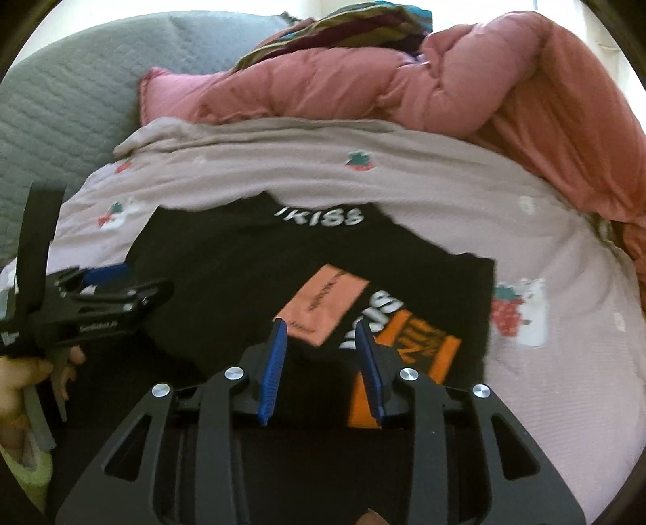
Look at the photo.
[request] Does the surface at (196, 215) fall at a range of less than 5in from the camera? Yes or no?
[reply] No
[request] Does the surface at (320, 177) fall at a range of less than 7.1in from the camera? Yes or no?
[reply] No
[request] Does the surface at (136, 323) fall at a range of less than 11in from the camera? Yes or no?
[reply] Yes
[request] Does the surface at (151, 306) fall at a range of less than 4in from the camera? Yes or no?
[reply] No
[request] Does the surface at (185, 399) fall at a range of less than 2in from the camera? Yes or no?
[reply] No
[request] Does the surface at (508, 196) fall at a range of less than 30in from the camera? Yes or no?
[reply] Yes
